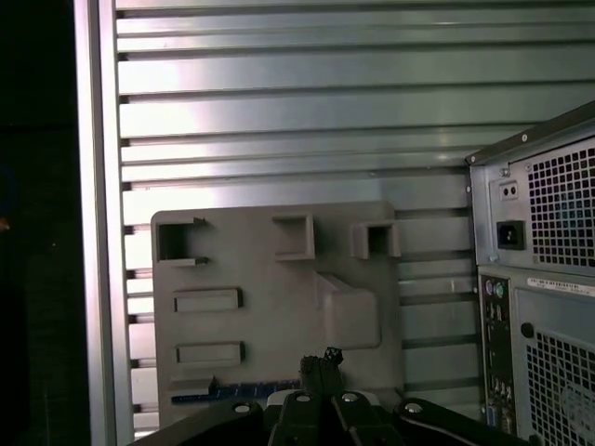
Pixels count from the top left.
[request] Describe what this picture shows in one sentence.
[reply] A grey plate with several raised holders lies on a ridged metal surface, with a computer case to the right and a dark gripper at the bottom.
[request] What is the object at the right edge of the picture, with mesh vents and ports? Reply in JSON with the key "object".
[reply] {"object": "computer case"}
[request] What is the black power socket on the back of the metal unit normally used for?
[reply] It is used to plug in a power cable so the machine gets electricity.
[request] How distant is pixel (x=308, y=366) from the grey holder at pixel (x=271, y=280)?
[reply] Roughly 6.8 inches.
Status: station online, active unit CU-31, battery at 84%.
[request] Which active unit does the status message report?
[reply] CU-31
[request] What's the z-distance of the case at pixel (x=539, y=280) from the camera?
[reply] Roughly 9.9 inches.
